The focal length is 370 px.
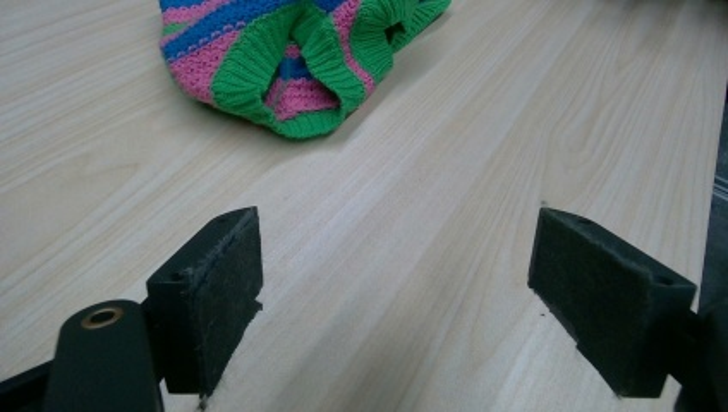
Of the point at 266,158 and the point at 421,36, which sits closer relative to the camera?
the point at 266,158

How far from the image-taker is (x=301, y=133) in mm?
185

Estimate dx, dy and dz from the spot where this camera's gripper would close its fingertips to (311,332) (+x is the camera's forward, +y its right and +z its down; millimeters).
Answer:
(22, -29, 39)

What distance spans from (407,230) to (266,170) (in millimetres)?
72

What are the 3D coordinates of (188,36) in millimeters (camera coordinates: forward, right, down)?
(177, -84, -81)

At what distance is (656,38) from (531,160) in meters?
0.194

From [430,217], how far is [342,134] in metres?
0.064

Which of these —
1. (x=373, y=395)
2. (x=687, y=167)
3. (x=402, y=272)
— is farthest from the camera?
(x=687, y=167)

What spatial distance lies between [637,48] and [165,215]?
333 millimetres

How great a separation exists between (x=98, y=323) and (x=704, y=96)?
34.1 centimetres

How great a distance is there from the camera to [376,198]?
174 mm

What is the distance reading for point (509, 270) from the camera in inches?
6.22

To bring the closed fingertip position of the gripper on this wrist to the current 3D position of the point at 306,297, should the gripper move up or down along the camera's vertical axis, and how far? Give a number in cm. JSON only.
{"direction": "down", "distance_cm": 2.8}

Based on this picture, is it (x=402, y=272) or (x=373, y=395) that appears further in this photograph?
(x=402, y=272)

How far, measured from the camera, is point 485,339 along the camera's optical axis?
140 millimetres

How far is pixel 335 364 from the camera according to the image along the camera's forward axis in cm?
13.0

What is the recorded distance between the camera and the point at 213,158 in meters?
0.178

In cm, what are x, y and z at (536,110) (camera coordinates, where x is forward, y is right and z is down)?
(22.1, 10.3, -5.7)

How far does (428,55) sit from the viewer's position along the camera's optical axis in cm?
24.4

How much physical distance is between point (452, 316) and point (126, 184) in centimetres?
15.1

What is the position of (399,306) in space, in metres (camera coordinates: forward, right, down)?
(0.145, 0.014, 0.039)

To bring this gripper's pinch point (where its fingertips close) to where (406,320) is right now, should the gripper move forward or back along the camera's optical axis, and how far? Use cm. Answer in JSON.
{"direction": "forward", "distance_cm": 2.8}

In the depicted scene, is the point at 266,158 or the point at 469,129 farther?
the point at 469,129

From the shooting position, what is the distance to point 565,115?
0.221m

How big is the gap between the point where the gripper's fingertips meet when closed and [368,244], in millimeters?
47

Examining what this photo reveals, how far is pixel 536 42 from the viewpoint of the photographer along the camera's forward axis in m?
0.266

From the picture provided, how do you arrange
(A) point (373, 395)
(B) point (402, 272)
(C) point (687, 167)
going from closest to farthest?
(A) point (373, 395), (B) point (402, 272), (C) point (687, 167)
